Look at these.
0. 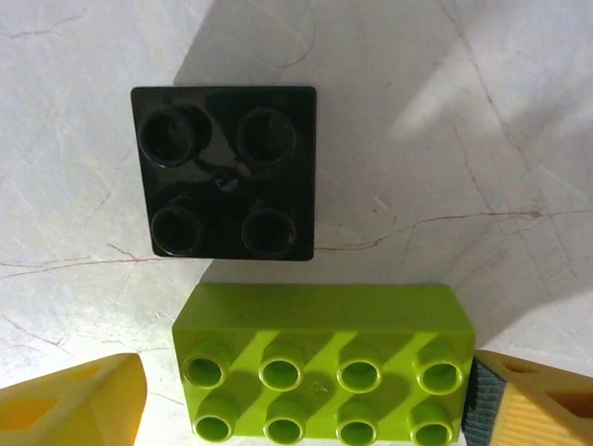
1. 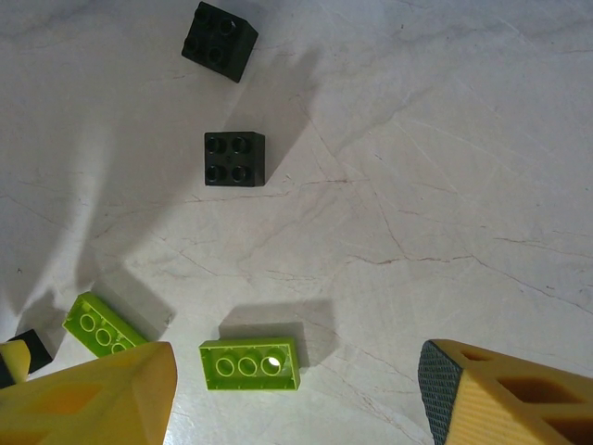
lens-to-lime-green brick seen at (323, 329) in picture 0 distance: 80 millimeters.
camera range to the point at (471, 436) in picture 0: 86 millimeters.
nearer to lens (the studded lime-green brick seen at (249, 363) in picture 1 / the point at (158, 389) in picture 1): The point at (158, 389) in picture 1.
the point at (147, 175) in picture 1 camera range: 248 millimeters.
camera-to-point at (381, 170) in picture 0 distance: 86 millimeters.
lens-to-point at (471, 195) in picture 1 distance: 199 millimeters.
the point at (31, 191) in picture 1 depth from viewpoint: 276 millimeters.
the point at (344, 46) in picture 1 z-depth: 205 millimeters.
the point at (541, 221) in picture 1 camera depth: 192 millimeters.
